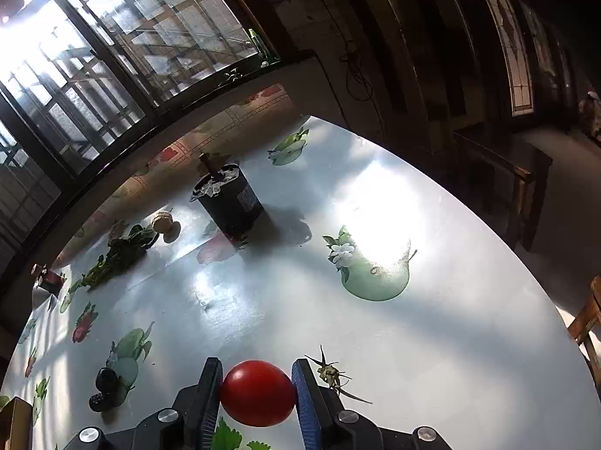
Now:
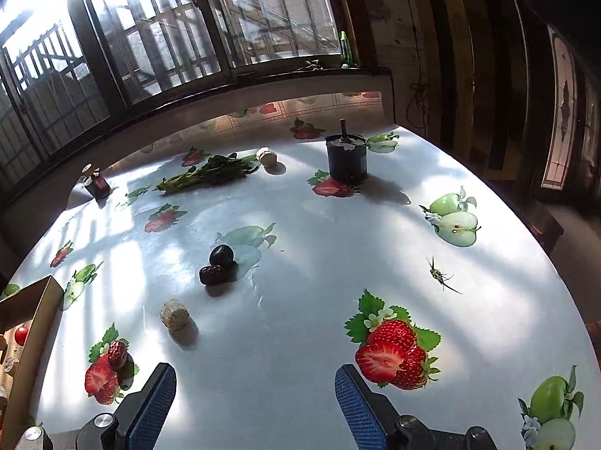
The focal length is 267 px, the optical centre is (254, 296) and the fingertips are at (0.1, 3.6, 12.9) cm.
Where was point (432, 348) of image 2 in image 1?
out of view
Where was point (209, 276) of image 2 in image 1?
[97, 406]
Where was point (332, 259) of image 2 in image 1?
[195, 372]
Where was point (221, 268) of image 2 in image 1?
[104, 396]
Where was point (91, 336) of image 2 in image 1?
out of view
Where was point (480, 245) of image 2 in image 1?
[416, 289]
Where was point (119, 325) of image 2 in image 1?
[59, 448]
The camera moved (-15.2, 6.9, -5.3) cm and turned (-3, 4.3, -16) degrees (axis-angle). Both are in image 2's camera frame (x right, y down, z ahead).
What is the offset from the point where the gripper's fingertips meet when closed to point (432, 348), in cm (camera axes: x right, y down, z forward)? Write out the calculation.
In image 1: out of view, so can't triangulate
Depth ≈ 17.0 cm
Right of the camera ≈ 13.7 cm
Down from the camera ≈ 4.0 cm
Offset = (right, down, depth) - fingertips = (13.7, 4.0, 17.0) - (0.1, 3.6, 12.9) = (13.6, 0.4, 4.1) cm
Between the fingers? no
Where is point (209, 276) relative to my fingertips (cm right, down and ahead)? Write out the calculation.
In image 1: (97, 406)
Lens distortion: too large to triangulate
Depth ≈ 26.1 cm
Right of the camera = (x - centre x) * depth / focal length = (209 - 254) * 26.1 / 267 = -4.4 cm
Down from the camera = (y - centre y) * depth / focal length = (276 - 296) * 26.1 / 267 = -2.0 cm
Offset = (right, down, depth) - fingertips = (-4.4, -2.0, 26.1) - (0.1, 3.6, 12.9) = (-4.5, -5.6, 13.2) cm
Between the fingers? no
